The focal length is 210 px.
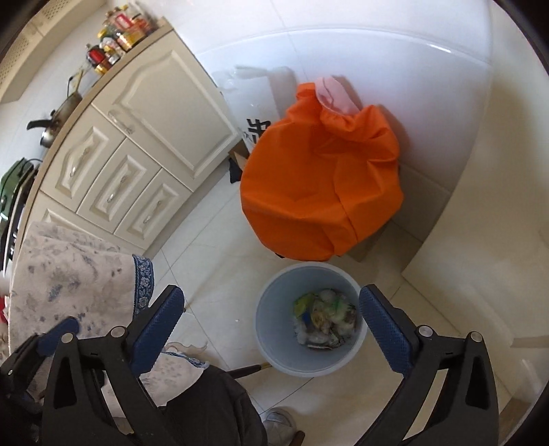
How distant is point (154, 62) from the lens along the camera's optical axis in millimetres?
524

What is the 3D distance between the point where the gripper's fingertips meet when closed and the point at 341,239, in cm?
27.4

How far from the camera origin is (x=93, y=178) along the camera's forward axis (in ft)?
2.021

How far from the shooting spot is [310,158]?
40.8 cm

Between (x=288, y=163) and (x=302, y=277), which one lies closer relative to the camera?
(x=288, y=163)

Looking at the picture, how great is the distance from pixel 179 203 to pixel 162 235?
20.0 centimetres

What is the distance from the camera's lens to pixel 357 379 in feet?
1.580

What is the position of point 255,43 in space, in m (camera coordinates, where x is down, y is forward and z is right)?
(-0.445, 0.377, -0.034)

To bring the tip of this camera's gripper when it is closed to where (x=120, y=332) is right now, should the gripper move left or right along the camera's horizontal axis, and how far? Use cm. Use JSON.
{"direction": "left", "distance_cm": 5.9}

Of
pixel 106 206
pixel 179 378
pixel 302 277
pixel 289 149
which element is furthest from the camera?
pixel 106 206

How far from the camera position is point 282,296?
20.25 inches

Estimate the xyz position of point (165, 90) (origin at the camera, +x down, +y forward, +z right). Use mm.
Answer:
(-522, 630, -401)

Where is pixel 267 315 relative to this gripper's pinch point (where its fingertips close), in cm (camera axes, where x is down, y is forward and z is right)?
(17.5, 34.3, -0.4)

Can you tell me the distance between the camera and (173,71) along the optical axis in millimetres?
598

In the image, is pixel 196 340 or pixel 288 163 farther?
pixel 196 340

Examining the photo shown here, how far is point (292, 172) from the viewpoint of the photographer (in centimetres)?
40.6

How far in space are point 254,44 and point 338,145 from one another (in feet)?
1.097

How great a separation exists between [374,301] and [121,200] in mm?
978

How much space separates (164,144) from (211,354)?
0.875 metres

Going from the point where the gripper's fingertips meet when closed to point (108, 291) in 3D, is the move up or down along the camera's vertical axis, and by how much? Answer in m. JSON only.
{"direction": "down", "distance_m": 0.065}

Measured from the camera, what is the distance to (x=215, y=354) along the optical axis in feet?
2.289

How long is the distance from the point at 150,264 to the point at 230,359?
1.783 ft

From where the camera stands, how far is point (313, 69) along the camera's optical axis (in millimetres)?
355

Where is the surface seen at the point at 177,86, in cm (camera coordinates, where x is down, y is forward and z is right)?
(-54.6, 65.0, -36.1)

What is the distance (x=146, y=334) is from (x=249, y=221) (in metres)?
0.406

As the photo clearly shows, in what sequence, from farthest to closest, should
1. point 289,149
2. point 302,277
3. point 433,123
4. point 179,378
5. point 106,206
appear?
point 106,206 > point 302,277 > point 289,149 > point 433,123 > point 179,378

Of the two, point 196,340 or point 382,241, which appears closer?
point 382,241
